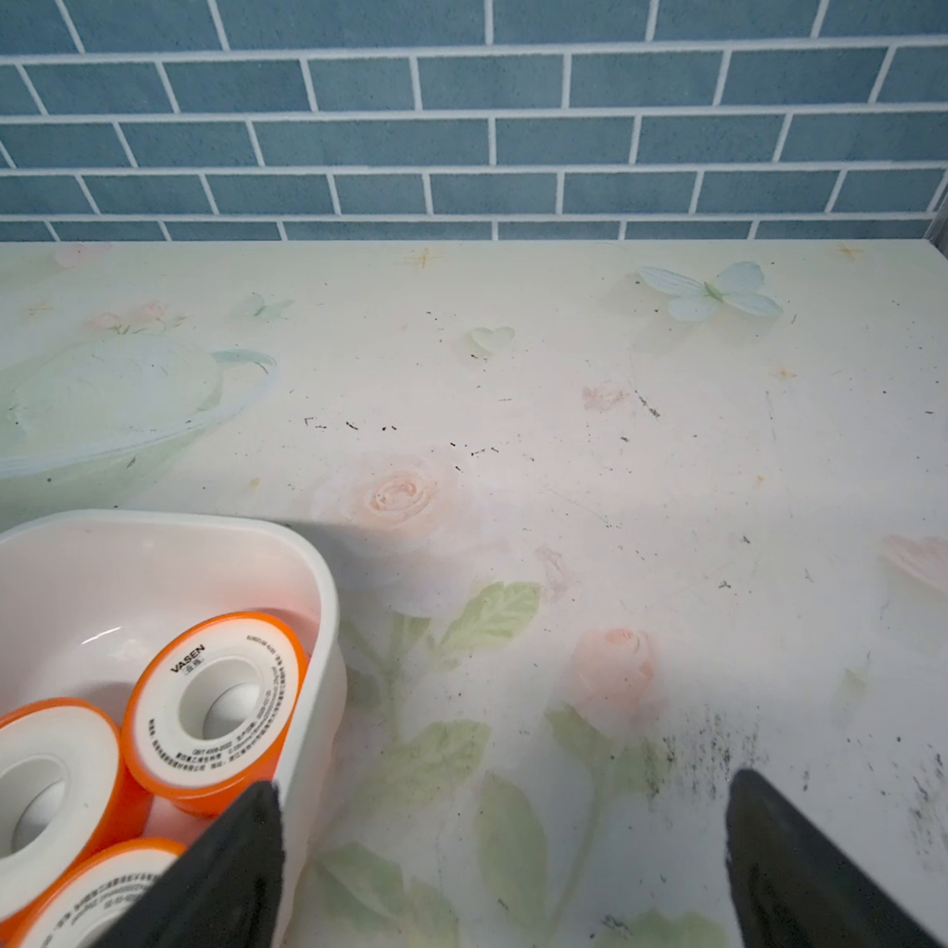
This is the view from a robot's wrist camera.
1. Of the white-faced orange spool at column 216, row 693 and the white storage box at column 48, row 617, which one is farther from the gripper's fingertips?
white storage box
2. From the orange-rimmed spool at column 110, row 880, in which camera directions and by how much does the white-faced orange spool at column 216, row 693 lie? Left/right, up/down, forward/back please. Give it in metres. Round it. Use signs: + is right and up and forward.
[+0.01, +0.04, +0.05]
